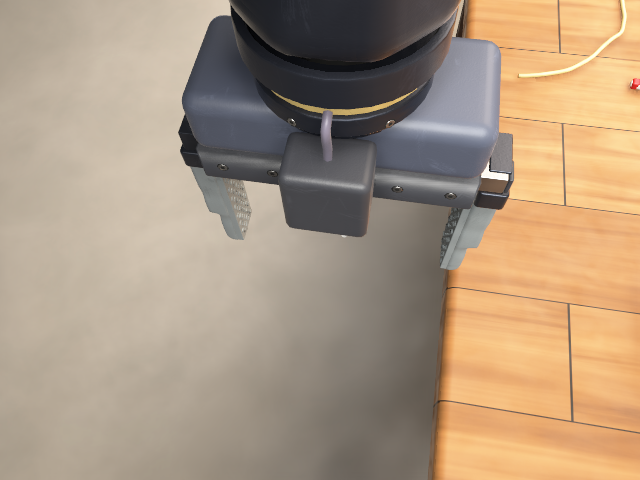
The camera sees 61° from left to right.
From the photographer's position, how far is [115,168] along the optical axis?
158.8cm

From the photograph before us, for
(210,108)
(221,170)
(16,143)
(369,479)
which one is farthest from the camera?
(16,143)

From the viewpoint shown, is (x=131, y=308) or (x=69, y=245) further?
(x=69, y=245)

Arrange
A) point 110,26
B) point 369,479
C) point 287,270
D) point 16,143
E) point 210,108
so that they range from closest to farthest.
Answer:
1. point 210,108
2. point 369,479
3. point 287,270
4. point 16,143
5. point 110,26

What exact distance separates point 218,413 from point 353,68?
1.214 m

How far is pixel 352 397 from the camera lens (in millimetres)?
1263

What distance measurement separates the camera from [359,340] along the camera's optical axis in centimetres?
132.5

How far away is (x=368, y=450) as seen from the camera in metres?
1.209

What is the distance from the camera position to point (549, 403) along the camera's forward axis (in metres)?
0.521

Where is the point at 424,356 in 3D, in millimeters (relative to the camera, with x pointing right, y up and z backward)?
(251, -279, -1301)

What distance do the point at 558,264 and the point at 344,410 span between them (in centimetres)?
78.5

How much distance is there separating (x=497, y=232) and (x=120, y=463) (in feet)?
3.359

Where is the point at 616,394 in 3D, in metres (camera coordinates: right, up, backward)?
(0.286, -0.149, -0.523)

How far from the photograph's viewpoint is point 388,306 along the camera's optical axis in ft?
4.468

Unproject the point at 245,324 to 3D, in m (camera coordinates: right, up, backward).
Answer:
(-0.186, -0.211, -1.354)

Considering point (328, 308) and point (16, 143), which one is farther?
point (16, 143)

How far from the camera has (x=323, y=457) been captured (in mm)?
1206

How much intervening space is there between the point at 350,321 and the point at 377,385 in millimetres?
168

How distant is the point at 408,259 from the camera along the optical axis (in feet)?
4.656

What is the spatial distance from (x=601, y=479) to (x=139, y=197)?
1342 mm

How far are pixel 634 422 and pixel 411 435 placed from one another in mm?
764

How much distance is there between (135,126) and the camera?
165.7 cm

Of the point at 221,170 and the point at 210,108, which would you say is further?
the point at 221,170
